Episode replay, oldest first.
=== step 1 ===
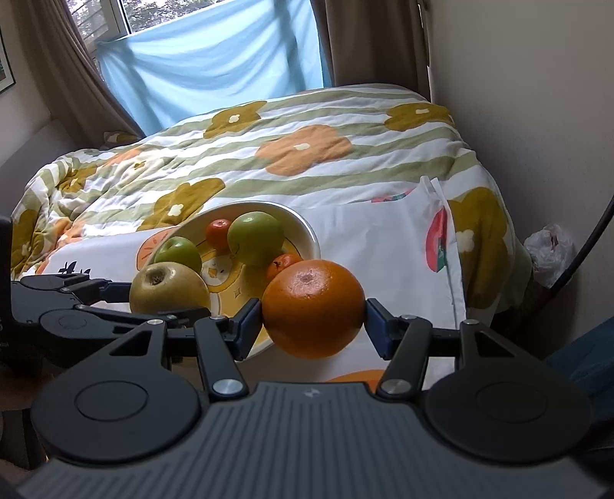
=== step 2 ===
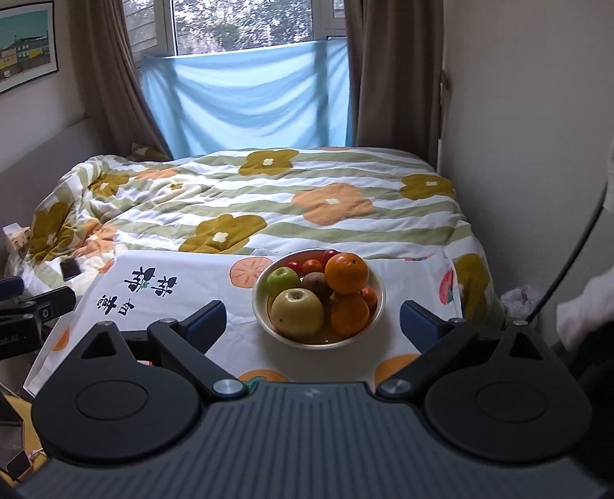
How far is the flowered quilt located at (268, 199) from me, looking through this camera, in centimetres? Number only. 106.2
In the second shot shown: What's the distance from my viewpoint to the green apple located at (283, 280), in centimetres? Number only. 42.0
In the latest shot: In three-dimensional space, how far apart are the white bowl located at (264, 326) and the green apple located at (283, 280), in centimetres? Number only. 7.8
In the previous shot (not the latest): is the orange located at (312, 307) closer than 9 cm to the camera no
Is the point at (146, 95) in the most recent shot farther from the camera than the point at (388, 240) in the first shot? yes
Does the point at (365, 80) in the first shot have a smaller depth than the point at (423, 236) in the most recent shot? no
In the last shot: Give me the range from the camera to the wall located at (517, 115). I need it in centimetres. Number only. 70.1
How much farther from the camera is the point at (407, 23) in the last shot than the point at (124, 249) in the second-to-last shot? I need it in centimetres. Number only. 71.8
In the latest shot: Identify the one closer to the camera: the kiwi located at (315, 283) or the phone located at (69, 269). kiwi
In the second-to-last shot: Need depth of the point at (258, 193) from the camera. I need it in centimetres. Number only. 70.3
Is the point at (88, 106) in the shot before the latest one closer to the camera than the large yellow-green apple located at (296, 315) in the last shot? no
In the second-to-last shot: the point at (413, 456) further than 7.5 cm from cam no
